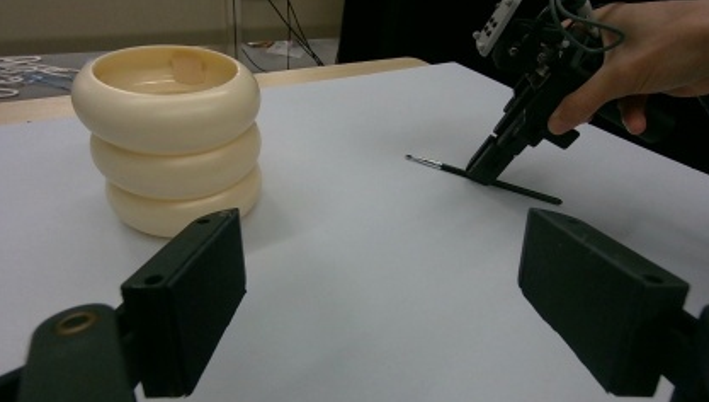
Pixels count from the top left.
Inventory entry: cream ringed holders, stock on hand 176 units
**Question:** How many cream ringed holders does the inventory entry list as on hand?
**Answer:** The entry lists 176 units on hand.

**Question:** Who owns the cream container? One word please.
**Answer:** Unknown

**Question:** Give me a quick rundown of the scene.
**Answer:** A cream ringed container sits on the left of a white tabletop. On the right, a person's hand holds a black gripper device over a thin dark brush lying on the table. Two dark gripper jaws show in the foreground, and there are some cables in the background.

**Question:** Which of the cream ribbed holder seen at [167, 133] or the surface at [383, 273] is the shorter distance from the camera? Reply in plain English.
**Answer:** The cream ribbed holder seen at [167, 133] is the nearer one.

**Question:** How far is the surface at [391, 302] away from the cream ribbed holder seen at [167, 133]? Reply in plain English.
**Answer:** About 16.2 centimetres apart.

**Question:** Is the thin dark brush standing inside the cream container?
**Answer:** No, it's lying on the white table surface.

